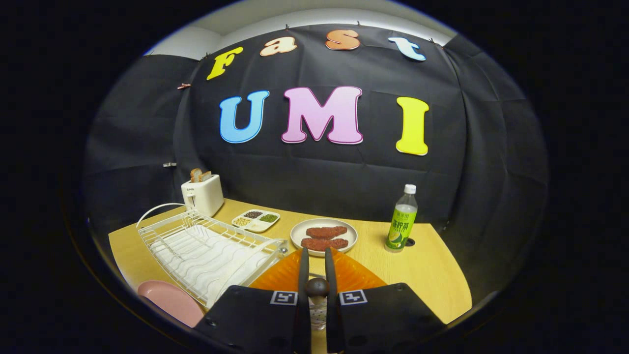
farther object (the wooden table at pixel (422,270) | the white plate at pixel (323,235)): the white plate
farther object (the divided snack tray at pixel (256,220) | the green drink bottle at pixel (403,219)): the divided snack tray
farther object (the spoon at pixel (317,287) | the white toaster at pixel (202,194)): the white toaster
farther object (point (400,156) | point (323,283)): point (400,156)
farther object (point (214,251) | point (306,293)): point (214,251)
